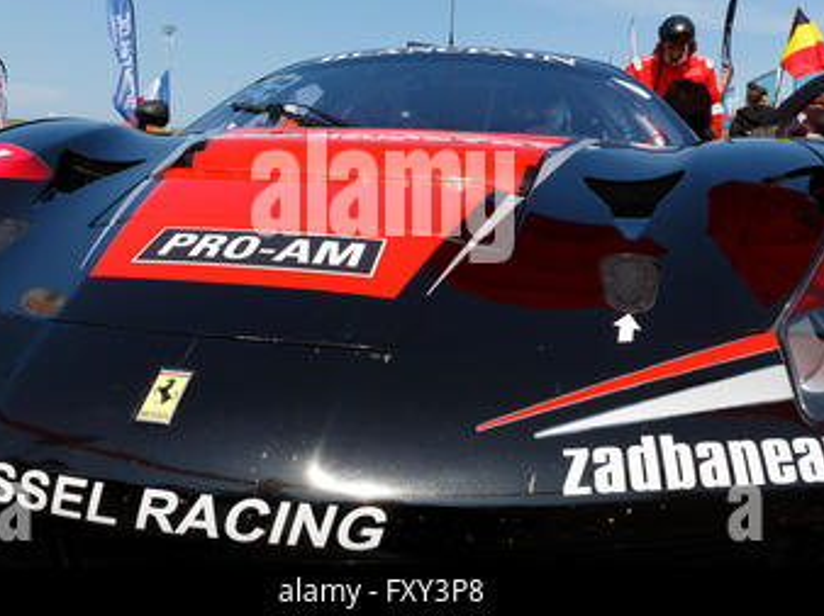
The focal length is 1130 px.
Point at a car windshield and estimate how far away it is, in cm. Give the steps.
Position in the image: (461, 96)
Edge pixels: (198, 120), (686, 125)
Size in pixels = sqrt((686 - 198)^2 + (125 - 120)^2) = 488 px
Real size: about 147.7 cm
Distance from the camera = focal length * real size / size in pixels = 1130 * 147.7 / 488 = 342.0 cm
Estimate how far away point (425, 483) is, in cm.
176.9
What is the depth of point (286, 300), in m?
2.039
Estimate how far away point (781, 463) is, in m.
1.789
